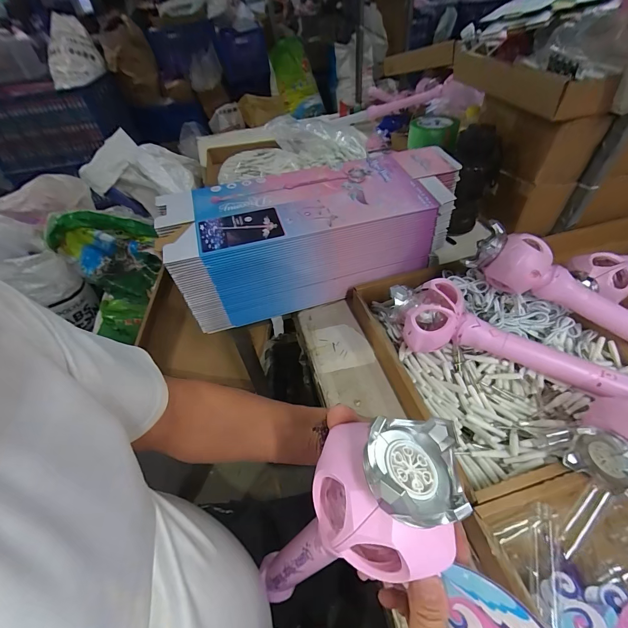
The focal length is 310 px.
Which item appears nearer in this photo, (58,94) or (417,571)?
(417,571)

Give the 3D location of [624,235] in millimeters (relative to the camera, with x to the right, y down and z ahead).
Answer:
(707, -179, 713)

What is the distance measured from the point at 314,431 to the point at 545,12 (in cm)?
73.3

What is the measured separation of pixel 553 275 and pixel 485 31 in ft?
1.532

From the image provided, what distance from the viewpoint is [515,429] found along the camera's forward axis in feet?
1.353

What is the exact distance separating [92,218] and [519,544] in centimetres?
137.5

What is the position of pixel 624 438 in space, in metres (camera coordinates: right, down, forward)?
(0.317, 0.127, 0.320)

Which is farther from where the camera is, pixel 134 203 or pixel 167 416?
pixel 134 203

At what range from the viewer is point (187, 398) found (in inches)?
13.52

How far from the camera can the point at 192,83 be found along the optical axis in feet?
7.487

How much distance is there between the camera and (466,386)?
45.4 centimetres

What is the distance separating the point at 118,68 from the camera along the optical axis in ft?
6.849

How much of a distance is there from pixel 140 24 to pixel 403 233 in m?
2.521

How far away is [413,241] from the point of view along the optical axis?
59.9 centimetres

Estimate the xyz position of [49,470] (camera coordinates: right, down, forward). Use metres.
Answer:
(-0.148, 0.087, 0.175)

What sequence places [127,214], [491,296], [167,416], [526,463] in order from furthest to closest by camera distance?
1. [127,214]
2. [491,296]
3. [526,463]
4. [167,416]

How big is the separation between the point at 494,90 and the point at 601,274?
41.1cm

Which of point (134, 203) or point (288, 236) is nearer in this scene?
point (288, 236)

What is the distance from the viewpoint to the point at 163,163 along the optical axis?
88.6 centimetres

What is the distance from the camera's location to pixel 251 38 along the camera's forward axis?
1.822 meters

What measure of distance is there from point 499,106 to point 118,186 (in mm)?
1169

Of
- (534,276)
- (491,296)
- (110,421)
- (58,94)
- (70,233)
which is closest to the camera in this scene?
(110,421)

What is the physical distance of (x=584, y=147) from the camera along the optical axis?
22.40 inches
